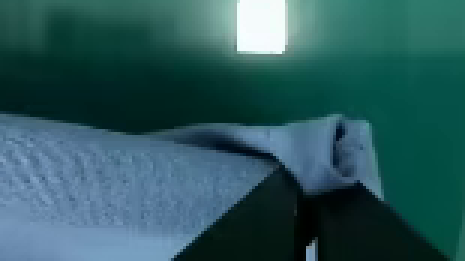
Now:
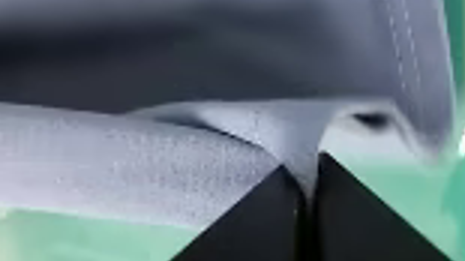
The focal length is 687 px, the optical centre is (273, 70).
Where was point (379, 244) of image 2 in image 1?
on the gripper
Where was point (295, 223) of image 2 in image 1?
on the gripper
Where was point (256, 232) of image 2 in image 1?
on the gripper
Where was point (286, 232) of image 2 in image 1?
on the gripper
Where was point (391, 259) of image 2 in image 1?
on the gripper
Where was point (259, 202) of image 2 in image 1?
on the gripper
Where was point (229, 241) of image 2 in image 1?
on the gripper
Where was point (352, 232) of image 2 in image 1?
on the gripper
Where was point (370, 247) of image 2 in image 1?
on the gripper
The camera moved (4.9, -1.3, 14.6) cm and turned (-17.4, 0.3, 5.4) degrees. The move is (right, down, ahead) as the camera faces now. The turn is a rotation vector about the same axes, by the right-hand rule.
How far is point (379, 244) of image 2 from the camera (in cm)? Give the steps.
Match in image 1: it moves with the camera, so can't triangulate
Depth ≈ 11.7 cm
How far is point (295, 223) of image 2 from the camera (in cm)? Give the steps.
Match in image 1: it moves with the camera, so can't triangulate
Depth ≈ 12.9 cm
